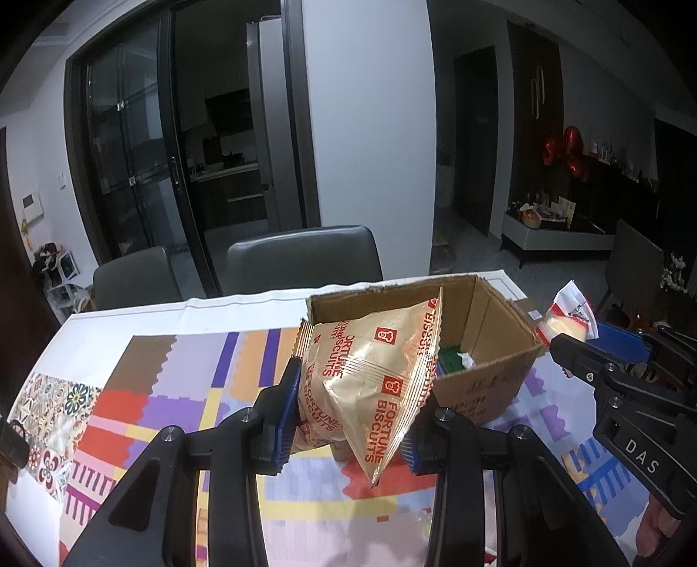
The depth at the open cardboard box near (488, 375) is 0.221 metres.
Seen from the camera, the spot at (314, 312) lies at a depth of 0.319 metres.
Relative to the camera, the spot at (383, 454) sits at a depth of 0.073 metres.
distance from the colourful tablecloth near (174, 392) to the open cardboard box near (488, 375) is roughly 0.471 metres
As the crow flies, the spot at (465, 399) to the spot at (308, 202) is 1.198 metres.
The depth at the colourful tablecloth near (174, 392) is 0.378 metres.
Going straight from the spot at (244, 418) to the spot at (377, 408) covers 0.041 metres.
The distance from the camera to the spot at (377, 408) is 0.075 metres.
